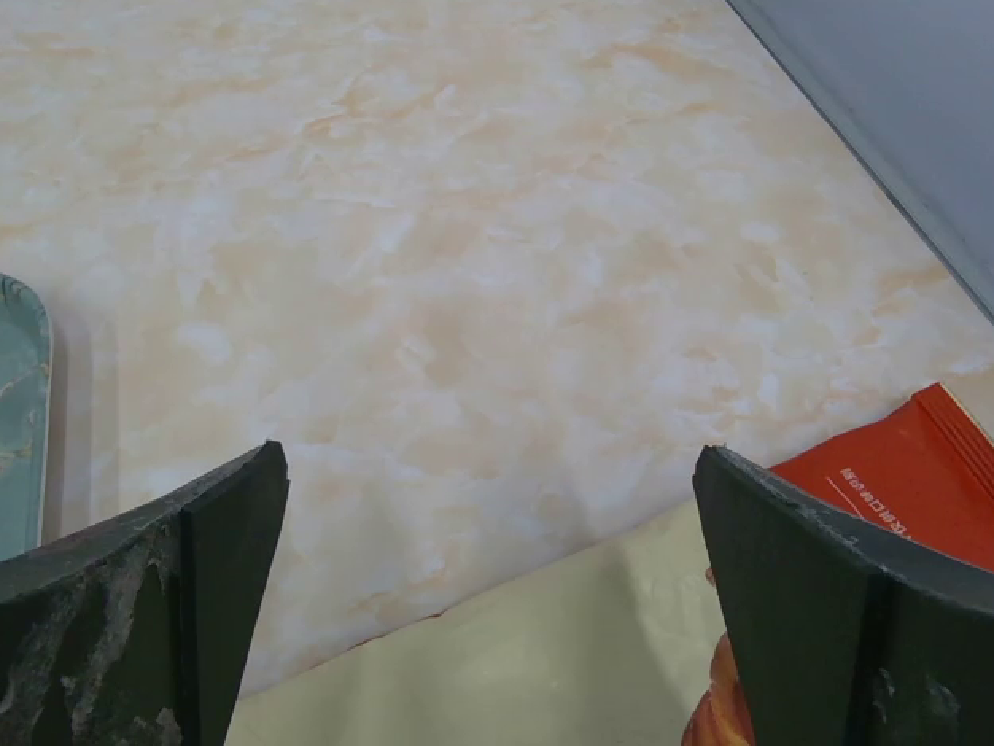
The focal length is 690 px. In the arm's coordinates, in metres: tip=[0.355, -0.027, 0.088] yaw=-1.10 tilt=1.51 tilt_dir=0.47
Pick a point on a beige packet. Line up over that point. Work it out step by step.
Beige packet: pixel (519, 651)
Spot straight below the gripper: (497, 584)
Error right in the picture ≈ 0.006 m
Error up in the picture ≈ -0.023 m
Picture right, in the arm's axes = (cos(yaw), sin(yaw)) = (cos(-1.10), sin(-1.10)) = (0.454, -0.891)
Picture up, in the arm's axes = (-sin(yaw), cos(yaw)) = (0.891, 0.454)
Move = error right × picture right + error up × picture up = 0.006 × (0.454, -0.891) + (-0.023) × (0.891, 0.454) = (-0.018, -0.016) m
Goal = tip + move = (0.355, -0.027) + (-0.018, -0.016) = (0.337, -0.043) m
Distance to move = √((-0.018)² + (-0.016)²) = 0.024 m
Already lined up (within 0.02 m)? 0.024 ≥ 0.02, so no
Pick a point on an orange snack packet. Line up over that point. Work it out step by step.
Orange snack packet: pixel (932, 476)
Spot straight below the gripper: (497, 584)
Error right in the picture ≈ 0.136 m
Error up in the picture ≈ 0.027 m
Picture right, in the arm's axes = (cos(yaw), sin(yaw)) = (cos(-1.10), sin(-1.10)) = (0.454, -0.891)
Picture up, in the arm's axes = (-sin(yaw), cos(yaw)) = (0.891, 0.454)
Move = error right × picture right + error up × picture up = 0.136 × (0.454, -0.891) + 0.027 × (0.891, 0.454) = (0.086, -0.109) m
Goal = tip + move = (0.355, -0.027) + (0.086, -0.109) = (0.441, -0.136) m
Distance to move = √(0.086² + (-0.109)²) = 0.139 m
Already lined up (within 0.02 m)? 0.139 ≥ 0.02, so no
